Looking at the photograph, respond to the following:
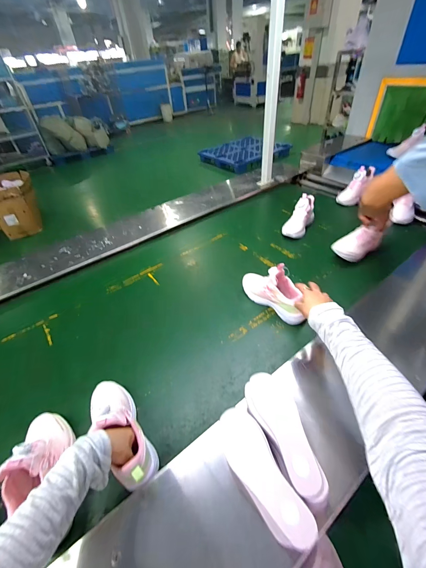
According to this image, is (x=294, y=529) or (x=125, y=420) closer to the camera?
(x=294, y=529)

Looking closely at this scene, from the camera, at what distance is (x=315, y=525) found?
37.4 centimetres

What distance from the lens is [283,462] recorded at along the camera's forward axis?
1.423 feet

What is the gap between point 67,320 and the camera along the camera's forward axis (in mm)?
808

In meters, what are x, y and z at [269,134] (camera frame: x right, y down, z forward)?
(0.281, -0.736, 1.251)

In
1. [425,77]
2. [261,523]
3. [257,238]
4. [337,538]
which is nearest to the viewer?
[261,523]

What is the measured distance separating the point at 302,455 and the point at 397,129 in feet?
5.868

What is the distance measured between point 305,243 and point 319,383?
0.576 meters

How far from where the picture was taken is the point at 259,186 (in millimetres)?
1403

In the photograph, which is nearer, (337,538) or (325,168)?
(337,538)

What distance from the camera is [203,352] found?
0.699m

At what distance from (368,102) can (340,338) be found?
1.720 meters

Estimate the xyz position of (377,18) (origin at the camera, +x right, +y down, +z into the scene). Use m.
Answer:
(0.831, -1.343, 1.283)

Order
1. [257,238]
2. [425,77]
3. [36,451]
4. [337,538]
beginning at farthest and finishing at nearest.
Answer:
[425,77]
[257,238]
[337,538]
[36,451]

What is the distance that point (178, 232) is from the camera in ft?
3.804

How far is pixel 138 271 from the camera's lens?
3.155ft

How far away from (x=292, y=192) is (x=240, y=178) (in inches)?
11.73

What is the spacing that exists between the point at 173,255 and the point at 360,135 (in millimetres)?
1497

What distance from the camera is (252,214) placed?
1234mm

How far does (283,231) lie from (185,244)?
41.7 cm

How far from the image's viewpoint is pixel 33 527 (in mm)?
319

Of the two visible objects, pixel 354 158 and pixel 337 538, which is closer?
pixel 337 538

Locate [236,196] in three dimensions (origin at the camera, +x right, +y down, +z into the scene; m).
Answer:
(0.122, -0.462, 1.335)
